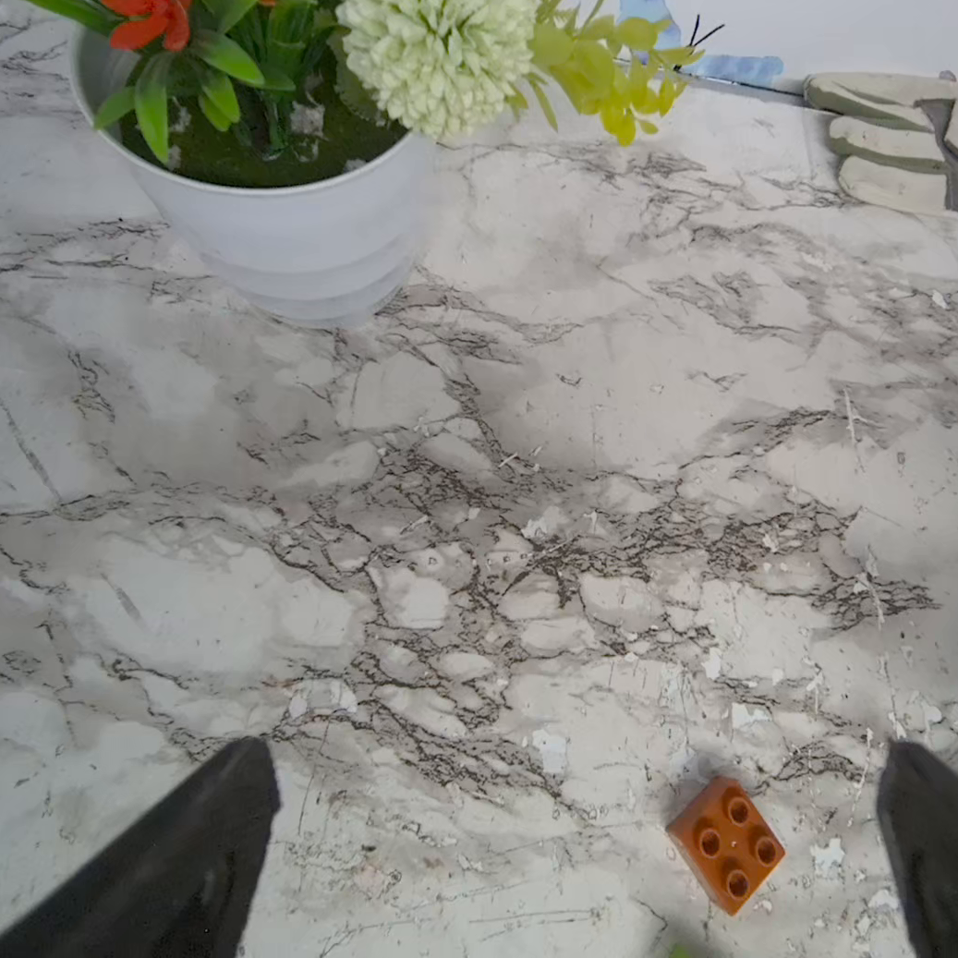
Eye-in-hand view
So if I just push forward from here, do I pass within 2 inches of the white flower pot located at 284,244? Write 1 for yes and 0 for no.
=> 0
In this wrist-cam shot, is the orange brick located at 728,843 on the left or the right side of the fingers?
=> Right.
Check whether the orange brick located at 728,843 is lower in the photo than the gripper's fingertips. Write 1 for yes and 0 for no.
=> 1.
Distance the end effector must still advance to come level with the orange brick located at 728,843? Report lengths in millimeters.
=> 82 millimeters.
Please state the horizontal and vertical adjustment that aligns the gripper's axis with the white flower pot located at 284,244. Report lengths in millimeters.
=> Left 106 millimeters / up 36 millimeters.
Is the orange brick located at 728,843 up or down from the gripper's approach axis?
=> Down.
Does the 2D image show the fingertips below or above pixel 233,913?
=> Above.
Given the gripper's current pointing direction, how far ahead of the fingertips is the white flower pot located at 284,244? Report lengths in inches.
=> 6.8 inches.
